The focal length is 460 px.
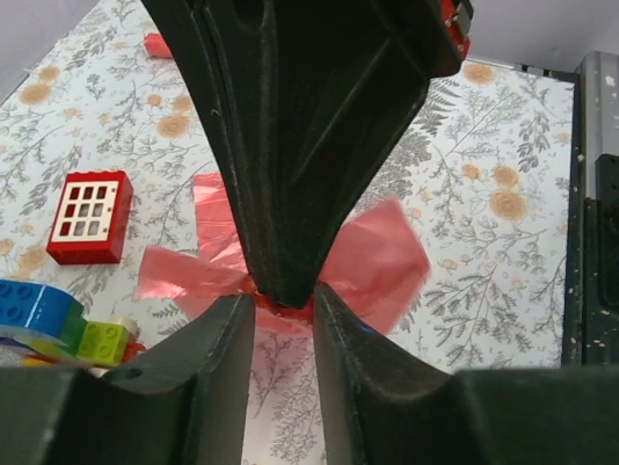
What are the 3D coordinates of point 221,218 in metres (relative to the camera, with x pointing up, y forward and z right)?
(0.015, 0.490, -0.095)

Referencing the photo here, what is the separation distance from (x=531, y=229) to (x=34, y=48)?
2.284ft

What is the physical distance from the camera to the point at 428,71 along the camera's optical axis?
0.137m

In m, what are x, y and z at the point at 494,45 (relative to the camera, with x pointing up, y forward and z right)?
(0.273, 0.675, 0.270)

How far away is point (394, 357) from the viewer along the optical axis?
84 millimetres

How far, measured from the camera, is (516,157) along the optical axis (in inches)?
21.67

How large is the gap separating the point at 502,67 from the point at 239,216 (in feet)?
2.034

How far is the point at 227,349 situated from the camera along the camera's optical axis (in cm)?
8.6

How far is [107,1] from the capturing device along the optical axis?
0.693m

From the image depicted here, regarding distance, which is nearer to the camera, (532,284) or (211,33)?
(211,33)

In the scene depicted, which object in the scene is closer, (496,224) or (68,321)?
(68,321)

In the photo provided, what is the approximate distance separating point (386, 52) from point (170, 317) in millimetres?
367

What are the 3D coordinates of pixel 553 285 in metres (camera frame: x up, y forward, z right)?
(-0.053, 0.463, 0.243)

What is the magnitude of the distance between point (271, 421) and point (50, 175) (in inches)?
14.83

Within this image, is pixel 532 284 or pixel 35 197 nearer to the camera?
pixel 532 284

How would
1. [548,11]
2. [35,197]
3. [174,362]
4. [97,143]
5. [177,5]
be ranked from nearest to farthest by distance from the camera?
[174,362] < [177,5] < [35,197] < [97,143] < [548,11]

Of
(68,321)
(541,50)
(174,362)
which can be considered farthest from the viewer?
(541,50)

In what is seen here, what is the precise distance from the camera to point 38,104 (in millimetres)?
573

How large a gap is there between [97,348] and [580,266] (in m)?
0.470

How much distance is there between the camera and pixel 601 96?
1.995 feet

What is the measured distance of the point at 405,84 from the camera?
0.134 meters

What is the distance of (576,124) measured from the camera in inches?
23.10

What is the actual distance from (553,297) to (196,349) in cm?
45.5
